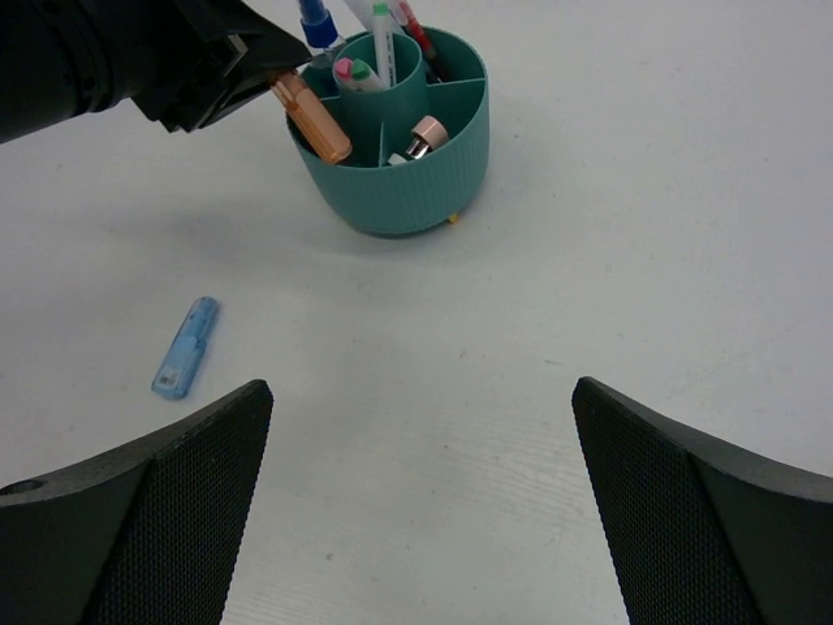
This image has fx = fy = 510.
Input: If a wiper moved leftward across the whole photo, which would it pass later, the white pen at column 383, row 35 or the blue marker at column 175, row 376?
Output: The blue marker.
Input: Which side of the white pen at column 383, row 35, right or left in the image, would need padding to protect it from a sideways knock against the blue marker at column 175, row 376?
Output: Left.
